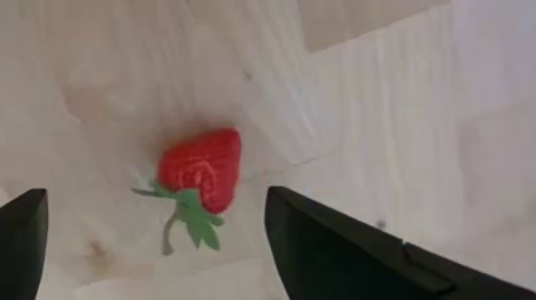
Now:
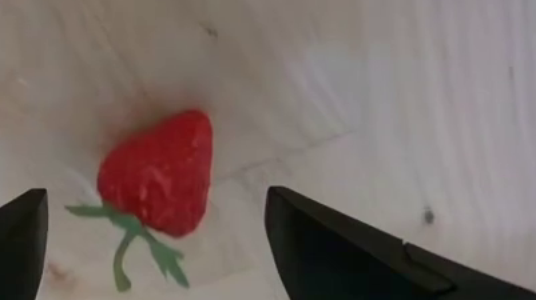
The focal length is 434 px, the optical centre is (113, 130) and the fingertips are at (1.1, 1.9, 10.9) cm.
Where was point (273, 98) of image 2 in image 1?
[282, 125]
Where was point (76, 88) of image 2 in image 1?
[150, 103]
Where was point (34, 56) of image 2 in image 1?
[124, 78]
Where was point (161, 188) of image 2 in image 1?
[210, 176]
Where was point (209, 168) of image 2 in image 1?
[237, 169]
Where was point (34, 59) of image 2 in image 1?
[123, 79]
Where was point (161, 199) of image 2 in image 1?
[210, 184]
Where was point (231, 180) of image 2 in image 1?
[247, 184]
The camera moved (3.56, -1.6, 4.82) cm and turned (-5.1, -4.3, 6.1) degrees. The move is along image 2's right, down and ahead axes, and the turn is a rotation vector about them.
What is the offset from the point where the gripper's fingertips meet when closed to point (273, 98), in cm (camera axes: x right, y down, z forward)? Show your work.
Same point in image 1: (282, 125)
Lens distortion: small
With the camera's turn undone = (282, 125) rotated by (5.1, 4.3, -6.1) degrees = (318, 65)
Parallax in x = 318 - 273 = 45 px
Pixels from centre = 318 - 113 = 205 px
Depth = (focal length * move right - pixels from centre * move ahead) / parallax = (434 * 3.56 - 205 * 4.82) / 45 = (1545.04 - 988.1) / 45 = 556.94 / 45 = 12.4 cm
Right of the camera = (x - centre x) * depth / focal length = (273 - 113) * 12.4 / 434 = 4.6 cm
Down from the camera = (y - centre y) * depth / focal length = (98 - 130) * 12.4 / 434 = -0.9 cm
From the fingertips = (right, down, depth) - fingertips = (4.6, -0.9, 12.4) - (1.1, 1.9, 10.9) = (3.5, -2.8, 1.5) cm
If I closed now, would that point be between the fingertips? no
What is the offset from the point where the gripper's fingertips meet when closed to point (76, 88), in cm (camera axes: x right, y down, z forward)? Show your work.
Same point in image 1: (150, 103)
Lens distortion: small
With the camera's turn undone = (150, 103) rotated by (5.1, 4.3, -6.1) degrees = (178, 58)
Parallax in x = 178 - 76 = 102 px
Pixels from centre = 178 - 113 = 65 px
Depth = (focal length * move right - pixels from centre * move ahead) / parallax = (434 * 3.56 - 65 * 4.82) / 102 = (1545.04 - 313.3) / 102 = 1231.74 / 102 = 12.1 cm
Right of the camera = (x - centre x) * depth / focal length = (76 - 113) * 12.1 / 434 = -1.0 cm
Down from the camera = (y - centre y) * depth / focal length = (88 - 130) * 12.1 / 434 = -1.2 cm
From the fingertips = (right, down, depth) - fingertips = (-1.0, -1.2, 12.1) - (1.1, 1.9, 10.9) = (-2.1, -3.1, 1.2) cm
If I closed now, would that point be between the fingertips? no
